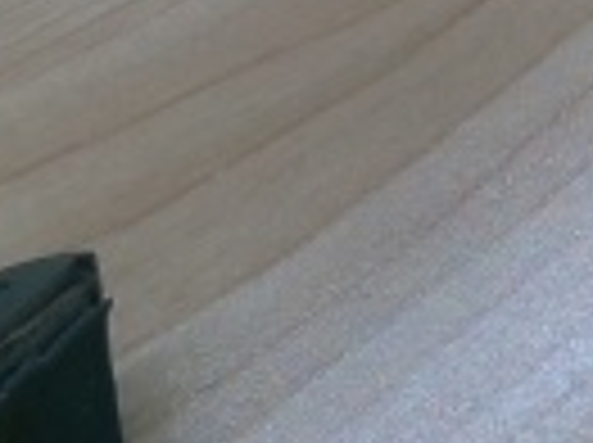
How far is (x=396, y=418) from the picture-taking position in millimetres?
101

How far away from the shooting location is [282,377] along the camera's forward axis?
4.15 inches

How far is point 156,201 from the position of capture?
11.9cm

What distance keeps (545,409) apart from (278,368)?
0.029 meters

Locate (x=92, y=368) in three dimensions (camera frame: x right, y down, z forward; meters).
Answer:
(-0.017, 0.013, 0.088)

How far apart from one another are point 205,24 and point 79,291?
53 millimetres

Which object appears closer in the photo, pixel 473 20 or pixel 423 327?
pixel 423 327

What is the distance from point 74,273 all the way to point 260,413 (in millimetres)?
26

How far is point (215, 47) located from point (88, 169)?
2.2cm

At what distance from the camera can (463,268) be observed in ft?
0.358

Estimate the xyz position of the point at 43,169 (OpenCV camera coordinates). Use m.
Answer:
(-0.029, -0.006, 0.123)

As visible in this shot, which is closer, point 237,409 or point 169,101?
point 237,409

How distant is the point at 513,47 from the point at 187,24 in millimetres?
41

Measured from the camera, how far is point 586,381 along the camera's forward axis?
100 millimetres

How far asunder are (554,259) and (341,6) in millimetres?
45

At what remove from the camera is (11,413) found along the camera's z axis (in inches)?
2.99

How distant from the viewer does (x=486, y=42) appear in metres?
0.125

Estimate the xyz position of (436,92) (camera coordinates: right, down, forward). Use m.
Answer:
(0.017, -0.016, 0.122)

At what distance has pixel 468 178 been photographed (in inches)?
4.53

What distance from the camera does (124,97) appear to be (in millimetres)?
127
